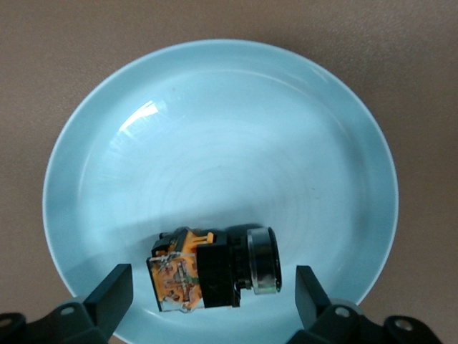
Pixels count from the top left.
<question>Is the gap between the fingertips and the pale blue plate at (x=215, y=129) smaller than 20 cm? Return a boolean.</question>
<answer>true</answer>
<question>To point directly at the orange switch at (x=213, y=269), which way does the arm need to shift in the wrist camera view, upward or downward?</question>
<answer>up</answer>
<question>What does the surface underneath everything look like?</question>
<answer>It is a plain brownish surface.</answer>
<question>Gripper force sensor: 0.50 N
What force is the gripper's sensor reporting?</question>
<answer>The gripper's force sensor reads 0.50 N.</answer>
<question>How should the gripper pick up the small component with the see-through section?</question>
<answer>Grip it gently around its sturdy black body, avoiding too much pressure on the clear section.</answer>
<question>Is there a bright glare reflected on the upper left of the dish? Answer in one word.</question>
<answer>Yes</answer>
